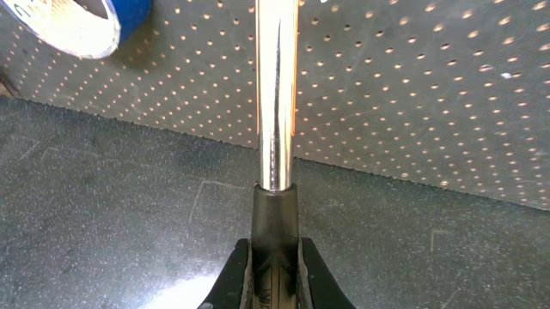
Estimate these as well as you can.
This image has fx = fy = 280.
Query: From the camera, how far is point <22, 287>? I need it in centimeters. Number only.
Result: 32.1
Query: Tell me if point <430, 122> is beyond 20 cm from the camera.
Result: Yes.
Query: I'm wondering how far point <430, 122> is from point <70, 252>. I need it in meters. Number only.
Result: 0.434
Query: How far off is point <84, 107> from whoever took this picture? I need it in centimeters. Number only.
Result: 39.9
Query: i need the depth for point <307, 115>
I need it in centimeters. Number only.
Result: 31.5
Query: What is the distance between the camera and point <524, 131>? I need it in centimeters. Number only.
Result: 27.1
